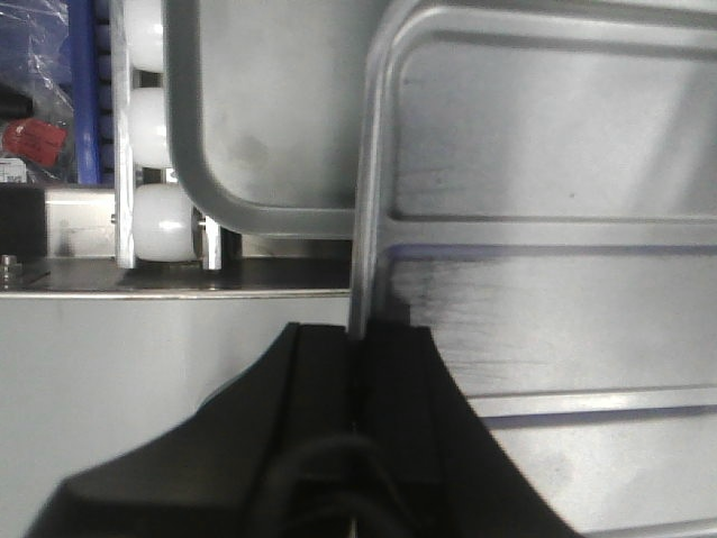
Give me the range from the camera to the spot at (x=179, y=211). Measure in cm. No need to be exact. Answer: ~24cm
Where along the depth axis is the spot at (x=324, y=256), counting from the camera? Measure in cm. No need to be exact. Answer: ~28cm
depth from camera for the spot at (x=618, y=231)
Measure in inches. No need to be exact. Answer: ~5in
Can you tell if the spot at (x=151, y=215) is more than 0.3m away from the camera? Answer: no
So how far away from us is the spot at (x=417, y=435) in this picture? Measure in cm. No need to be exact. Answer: ~8cm
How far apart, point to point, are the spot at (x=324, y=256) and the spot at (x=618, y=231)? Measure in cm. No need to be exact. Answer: ~17cm
